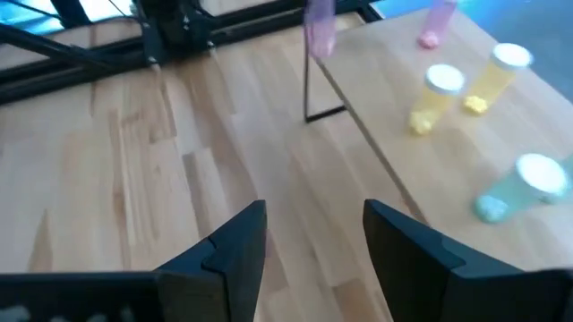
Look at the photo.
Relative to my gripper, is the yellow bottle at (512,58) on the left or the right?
right

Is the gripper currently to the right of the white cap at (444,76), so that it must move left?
no

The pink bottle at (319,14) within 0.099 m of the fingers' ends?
no

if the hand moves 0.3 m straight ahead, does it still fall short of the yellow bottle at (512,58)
no

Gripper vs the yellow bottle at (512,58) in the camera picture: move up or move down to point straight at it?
up

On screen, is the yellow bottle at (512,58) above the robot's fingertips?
yes

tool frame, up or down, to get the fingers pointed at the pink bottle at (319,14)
up

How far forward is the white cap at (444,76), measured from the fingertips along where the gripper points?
0.130 m

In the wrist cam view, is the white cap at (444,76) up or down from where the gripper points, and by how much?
0.039 m up

